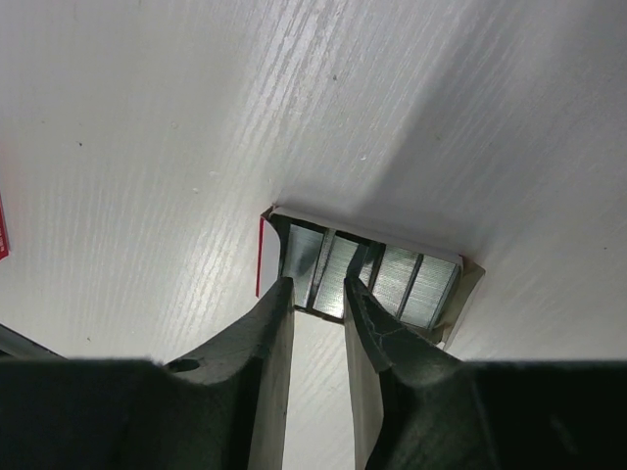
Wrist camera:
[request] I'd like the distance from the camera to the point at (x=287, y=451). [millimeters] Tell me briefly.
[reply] 244 mm.
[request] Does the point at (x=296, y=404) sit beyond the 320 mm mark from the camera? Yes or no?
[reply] no
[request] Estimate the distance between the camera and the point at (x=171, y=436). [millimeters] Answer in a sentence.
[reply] The camera is 41 mm from the point at (x=171, y=436).
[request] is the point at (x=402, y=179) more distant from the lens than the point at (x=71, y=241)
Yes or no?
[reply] no
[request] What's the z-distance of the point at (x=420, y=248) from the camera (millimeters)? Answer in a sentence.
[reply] Its depth is about 143 mm.
